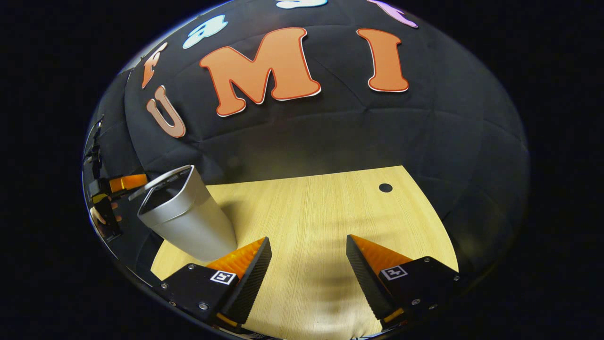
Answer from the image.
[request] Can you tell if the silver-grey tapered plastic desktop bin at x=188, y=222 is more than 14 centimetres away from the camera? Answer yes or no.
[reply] yes
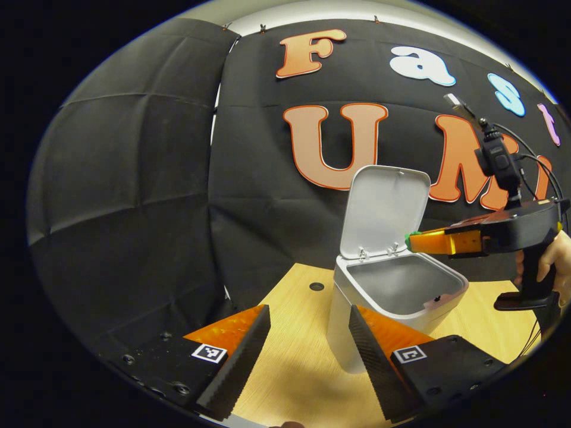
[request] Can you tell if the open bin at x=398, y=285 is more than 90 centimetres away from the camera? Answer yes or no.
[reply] no
